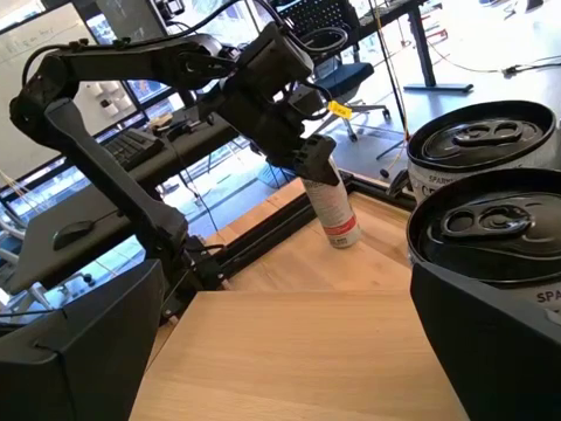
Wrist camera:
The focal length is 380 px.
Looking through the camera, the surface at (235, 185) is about 316 cm away.
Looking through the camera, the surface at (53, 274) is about 92 cm away.
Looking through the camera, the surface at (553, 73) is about 256 cm away.
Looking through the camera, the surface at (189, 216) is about 300 cm away.
